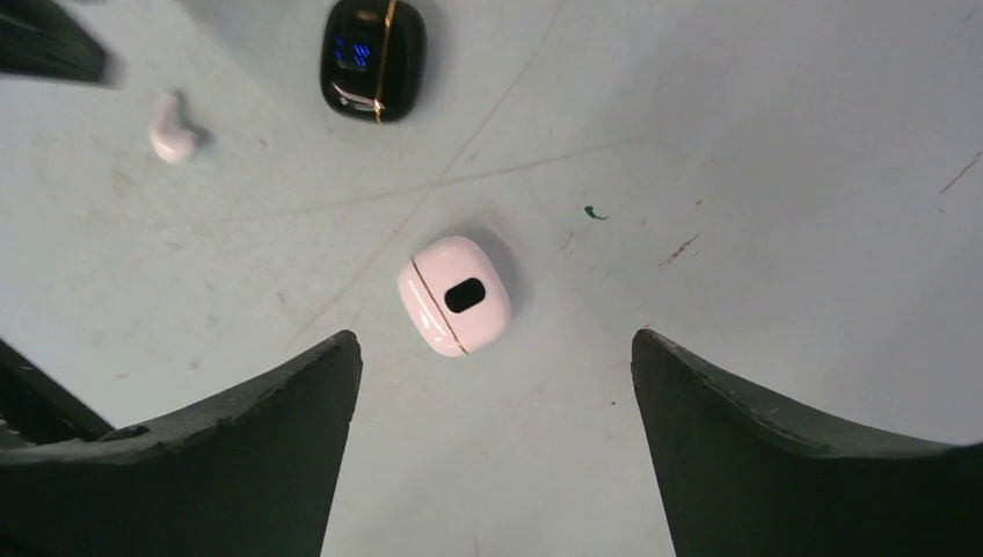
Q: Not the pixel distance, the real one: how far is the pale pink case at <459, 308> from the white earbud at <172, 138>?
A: 6.1 inches
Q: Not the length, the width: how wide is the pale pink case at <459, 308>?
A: 1.7 inches
